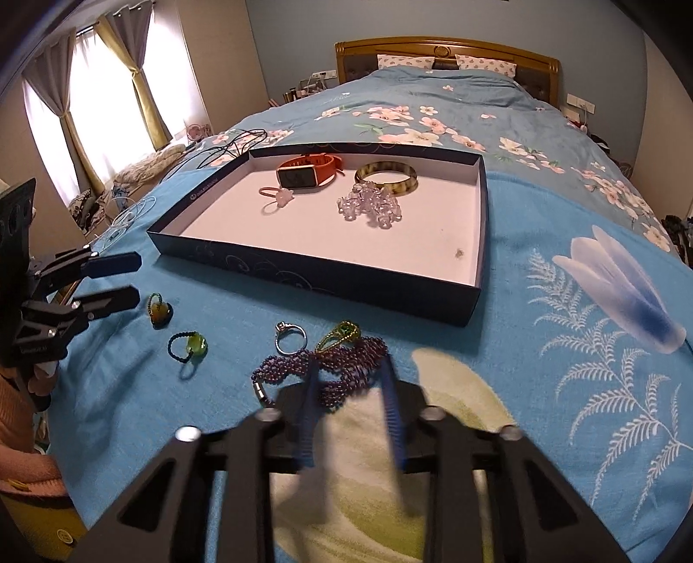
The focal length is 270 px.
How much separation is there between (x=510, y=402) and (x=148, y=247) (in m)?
0.370

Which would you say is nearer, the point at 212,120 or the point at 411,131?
the point at 411,131

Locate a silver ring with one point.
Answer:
(289, 336)

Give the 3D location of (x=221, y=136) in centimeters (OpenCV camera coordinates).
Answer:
(-55.4, -71.8, 91.2)

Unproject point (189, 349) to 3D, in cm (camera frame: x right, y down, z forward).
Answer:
(-10.1, 3.1, 14.5)

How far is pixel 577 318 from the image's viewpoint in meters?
0.124

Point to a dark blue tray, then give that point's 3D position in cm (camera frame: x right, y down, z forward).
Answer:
[303, 273], at (-2.6, -1.6, 15.5)

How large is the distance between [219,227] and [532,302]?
276 mm

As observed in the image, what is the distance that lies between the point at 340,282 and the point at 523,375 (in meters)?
0.112

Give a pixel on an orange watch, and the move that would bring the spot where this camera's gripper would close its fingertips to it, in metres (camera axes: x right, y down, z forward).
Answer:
[310, 170], offset (-0.038, -0.164, 0.110)

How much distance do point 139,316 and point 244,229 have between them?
0.127 metres

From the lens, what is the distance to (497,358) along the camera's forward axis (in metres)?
0.121

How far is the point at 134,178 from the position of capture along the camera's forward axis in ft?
4.602

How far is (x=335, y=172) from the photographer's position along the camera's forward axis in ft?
0.859

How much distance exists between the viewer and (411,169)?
241mm

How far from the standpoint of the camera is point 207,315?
6.63 inches

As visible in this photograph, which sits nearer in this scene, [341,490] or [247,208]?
[341,490]

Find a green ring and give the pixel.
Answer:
(191, 347)

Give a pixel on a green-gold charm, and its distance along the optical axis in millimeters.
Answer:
(340,334), 143 millimeters

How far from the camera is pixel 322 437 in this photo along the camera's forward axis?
0.111 metres

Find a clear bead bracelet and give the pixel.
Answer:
(370, 205)

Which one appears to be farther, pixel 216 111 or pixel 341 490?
pixel 216 111

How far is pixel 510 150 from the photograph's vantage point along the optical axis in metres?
0.526
